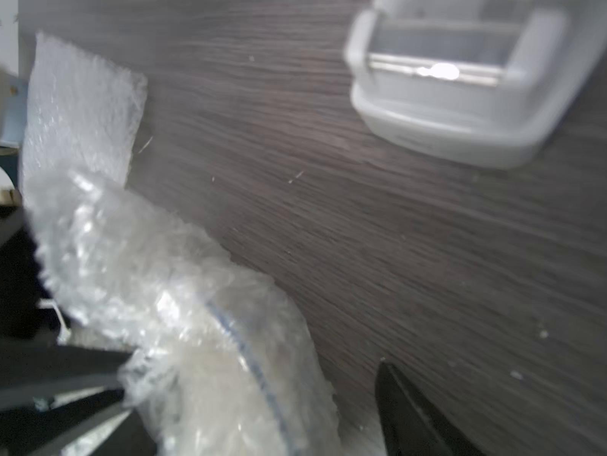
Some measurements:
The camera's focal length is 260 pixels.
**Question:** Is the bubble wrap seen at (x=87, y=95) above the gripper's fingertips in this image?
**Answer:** yes

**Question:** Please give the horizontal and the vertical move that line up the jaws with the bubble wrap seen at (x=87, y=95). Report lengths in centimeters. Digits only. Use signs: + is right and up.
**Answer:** (-19, +9)

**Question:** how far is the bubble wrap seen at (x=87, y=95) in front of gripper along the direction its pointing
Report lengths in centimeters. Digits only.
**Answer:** 19

